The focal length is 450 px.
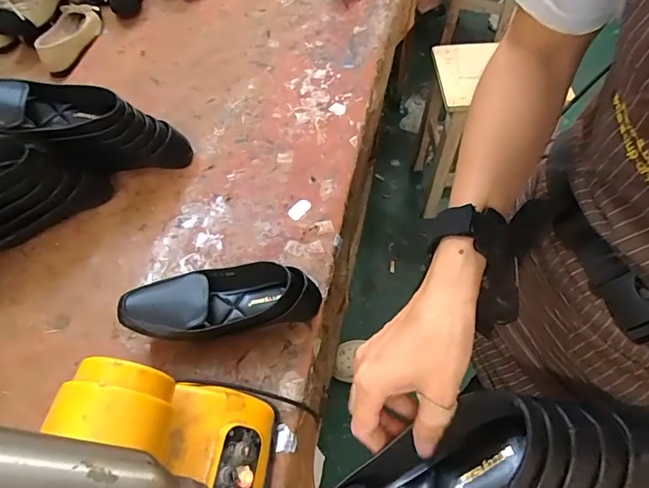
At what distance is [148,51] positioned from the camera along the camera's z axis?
939 mm

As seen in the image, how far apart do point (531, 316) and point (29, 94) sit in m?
0.716

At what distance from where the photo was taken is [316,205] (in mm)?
731

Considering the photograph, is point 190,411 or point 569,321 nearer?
point 569,321

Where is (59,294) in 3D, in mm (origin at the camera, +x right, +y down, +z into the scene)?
(-392, 74, 664)

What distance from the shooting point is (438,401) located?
11.38 inches

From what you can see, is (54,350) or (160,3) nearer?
(54,350)

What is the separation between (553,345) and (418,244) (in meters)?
1.036

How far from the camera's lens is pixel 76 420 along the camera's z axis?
37.5cm

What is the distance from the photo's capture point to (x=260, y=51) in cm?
92.9

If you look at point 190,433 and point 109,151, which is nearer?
point 190,433

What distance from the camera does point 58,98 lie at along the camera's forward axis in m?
0.662

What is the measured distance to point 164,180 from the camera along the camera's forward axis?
0.766 meters

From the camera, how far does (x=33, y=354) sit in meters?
0.617

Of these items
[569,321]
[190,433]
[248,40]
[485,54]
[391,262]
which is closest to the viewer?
[569,321]

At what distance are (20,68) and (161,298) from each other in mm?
746

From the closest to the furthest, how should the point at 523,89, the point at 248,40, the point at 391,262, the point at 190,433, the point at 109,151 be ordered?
the point at 523,89 < the point at 190,433 < the point at 109,151 < the point at 248,40 < the point at 391,262

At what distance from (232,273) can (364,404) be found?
346 mm

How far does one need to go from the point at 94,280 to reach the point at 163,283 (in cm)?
15.0

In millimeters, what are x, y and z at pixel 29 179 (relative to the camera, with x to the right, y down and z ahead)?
(-426, -94, 651)

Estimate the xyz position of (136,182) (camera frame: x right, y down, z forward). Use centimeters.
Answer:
(-31.8, -10.4, 76.1)

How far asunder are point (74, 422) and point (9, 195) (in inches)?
16.47

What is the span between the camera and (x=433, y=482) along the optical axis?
322 mm
